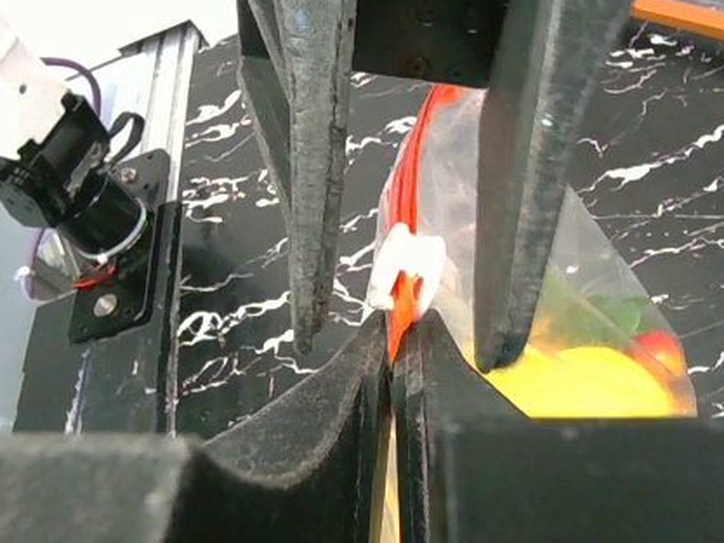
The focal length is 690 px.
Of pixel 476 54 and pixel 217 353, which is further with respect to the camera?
pixel 217 353

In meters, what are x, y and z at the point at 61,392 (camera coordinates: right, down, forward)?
(-0.220, 0.089, 0.532)

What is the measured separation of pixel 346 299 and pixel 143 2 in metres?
0.486

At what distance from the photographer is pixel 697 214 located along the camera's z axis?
1.325ft

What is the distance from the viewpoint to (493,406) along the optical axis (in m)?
0.089

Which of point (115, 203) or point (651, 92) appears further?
point (115, 203)

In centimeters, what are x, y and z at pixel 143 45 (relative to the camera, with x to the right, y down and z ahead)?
(-25.3, -26.3, 81.1)

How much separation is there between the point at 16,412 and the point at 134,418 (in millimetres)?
112

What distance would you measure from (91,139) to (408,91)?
0.253 meters

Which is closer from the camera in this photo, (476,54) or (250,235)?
(476,54)

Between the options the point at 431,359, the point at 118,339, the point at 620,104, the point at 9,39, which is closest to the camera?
the point at 431,359

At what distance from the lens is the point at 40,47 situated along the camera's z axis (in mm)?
806

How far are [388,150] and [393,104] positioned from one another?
53 millimetres

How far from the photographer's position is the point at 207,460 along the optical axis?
41 mm

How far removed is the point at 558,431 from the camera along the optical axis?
1.35 inches

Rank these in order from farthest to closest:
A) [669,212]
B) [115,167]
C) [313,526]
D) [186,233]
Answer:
[115,167], [186,233], [669,212], [313,526]

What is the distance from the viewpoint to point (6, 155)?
48.3cm

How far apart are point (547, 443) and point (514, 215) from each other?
0.262ft

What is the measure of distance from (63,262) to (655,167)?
1.610 feet

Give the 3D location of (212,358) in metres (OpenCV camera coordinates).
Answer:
(-0.103, 0.060, 0.495)

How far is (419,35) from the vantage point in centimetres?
15.0

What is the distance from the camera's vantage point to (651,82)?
47.8cm

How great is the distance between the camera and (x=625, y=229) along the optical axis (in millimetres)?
419
